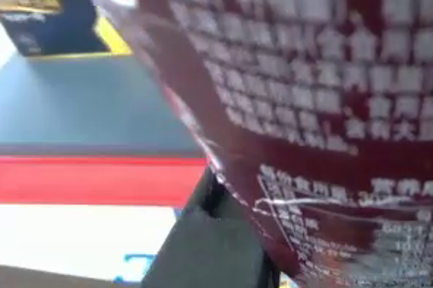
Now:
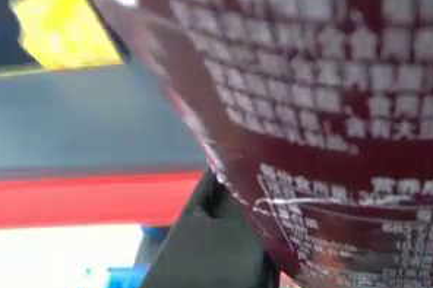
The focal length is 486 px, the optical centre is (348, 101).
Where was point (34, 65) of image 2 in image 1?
[103, 48]
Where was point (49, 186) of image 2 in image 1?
[116, 163]
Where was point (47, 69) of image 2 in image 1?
[114, 53]
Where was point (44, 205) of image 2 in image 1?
[109, 181]
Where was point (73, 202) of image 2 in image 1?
[138, 180]
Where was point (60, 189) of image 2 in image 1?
[127, 166]
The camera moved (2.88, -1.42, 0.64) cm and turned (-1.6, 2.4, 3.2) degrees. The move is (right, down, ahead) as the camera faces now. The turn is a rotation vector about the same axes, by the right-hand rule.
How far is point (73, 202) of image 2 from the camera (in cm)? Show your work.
Same point in image 1: (138, 180)
Lens distortion: small
Corrected for the turn = (138, 180) rotated by (1.6, -2.4, -3.2) degrees = (119, 180)
Disparity in x = 119 − 73 = 46 px
Pixels from centre = 119 − 348 = -229 px
Depth = (focal length × move right − pixels from centre × move ahead) ÷ disparity = (486 × 2.88 − (-229) × 0.64) ÷ 46 = (1399.68 − (-146.56)) ÷ 46 = 1546.24 ÷ 46 = 33.6 cm
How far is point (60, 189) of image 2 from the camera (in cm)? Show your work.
Same point in image 1: (127, 166)
Lens distortion: small
Corrected for the turn = (127, 166) rotated by (1.6, -2.4, -3.2) degrees = (107, 166)
Disparity in x = 107 − 60 = 47 px
Pixels from centre = 107 − 348 = -241 px
Depth = (focal length × move right − pixels from centre × move ahead) ÷ disparity = (486 × 2.88 − (-241) × 0.64) ÷ 47 = (1399.68 − (-154.24)) ÷ 47 = 1553.92 ÷ 47 = 33.1 cm
